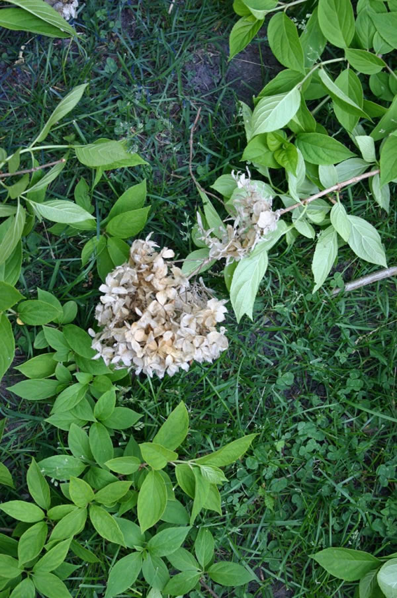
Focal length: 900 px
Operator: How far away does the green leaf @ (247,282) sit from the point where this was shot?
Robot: 89.3 cm
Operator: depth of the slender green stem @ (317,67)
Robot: 89.8 cm
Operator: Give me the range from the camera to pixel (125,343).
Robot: 82.8 cm
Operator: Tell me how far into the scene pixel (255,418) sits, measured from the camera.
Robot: 95.8 cm
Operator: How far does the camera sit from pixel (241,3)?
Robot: 89.4 cm
